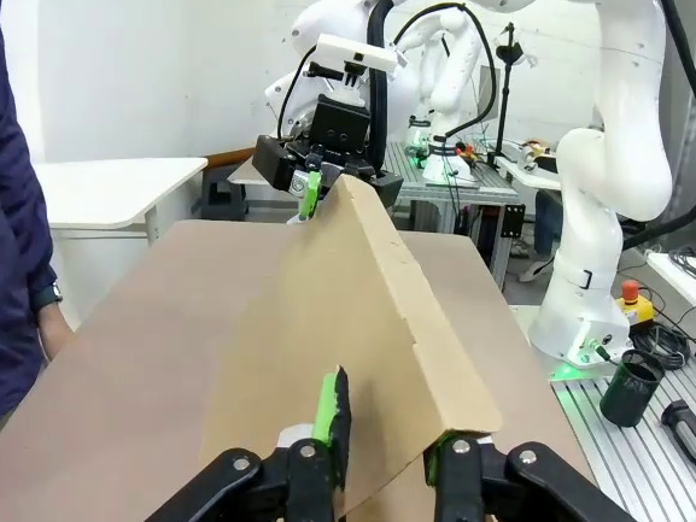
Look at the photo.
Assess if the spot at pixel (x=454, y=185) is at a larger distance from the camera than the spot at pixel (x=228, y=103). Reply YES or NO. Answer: NO
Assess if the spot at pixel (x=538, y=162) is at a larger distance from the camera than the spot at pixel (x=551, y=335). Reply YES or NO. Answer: YES
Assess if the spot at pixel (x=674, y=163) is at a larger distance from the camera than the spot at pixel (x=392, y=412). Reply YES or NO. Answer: YES
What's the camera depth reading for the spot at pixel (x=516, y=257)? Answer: ~2.87 metres
